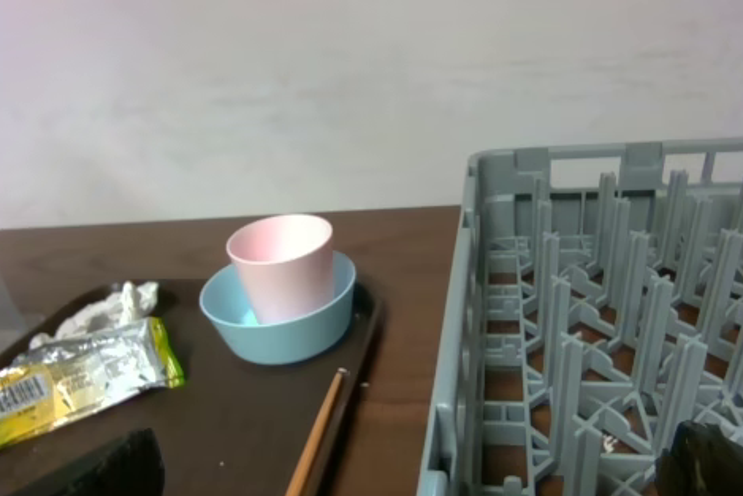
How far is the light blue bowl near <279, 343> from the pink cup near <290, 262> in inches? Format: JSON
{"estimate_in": 2.4}

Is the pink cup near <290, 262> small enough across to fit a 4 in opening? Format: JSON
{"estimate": true}

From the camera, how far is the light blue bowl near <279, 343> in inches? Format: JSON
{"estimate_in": 14.2}

